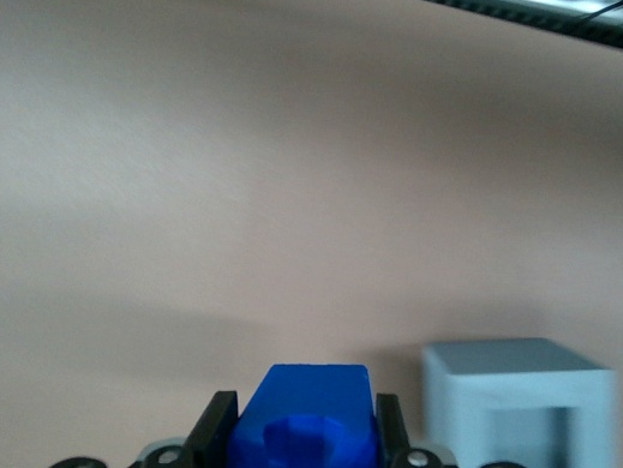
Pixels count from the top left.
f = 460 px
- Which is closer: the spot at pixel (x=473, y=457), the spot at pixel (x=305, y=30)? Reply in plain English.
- Closer: the spot at pixel (x=473, y=457)
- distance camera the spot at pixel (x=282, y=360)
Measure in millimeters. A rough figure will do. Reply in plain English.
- Approximately 332 mm.
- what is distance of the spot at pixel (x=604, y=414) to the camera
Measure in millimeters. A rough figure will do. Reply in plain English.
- 244 mm, roughly.
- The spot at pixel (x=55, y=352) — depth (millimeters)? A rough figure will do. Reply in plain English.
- It's about 340 mm away.
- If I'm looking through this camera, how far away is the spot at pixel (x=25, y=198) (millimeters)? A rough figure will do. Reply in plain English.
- Roughly 342 mm.
